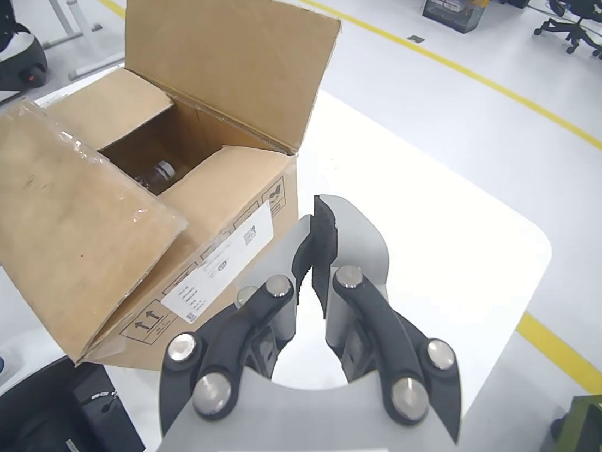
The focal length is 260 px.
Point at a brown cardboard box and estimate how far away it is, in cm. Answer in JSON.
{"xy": [214, 93], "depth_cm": 29.7}
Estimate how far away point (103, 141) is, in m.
0.280
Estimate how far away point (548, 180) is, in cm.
132.5
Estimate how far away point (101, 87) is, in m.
0.328
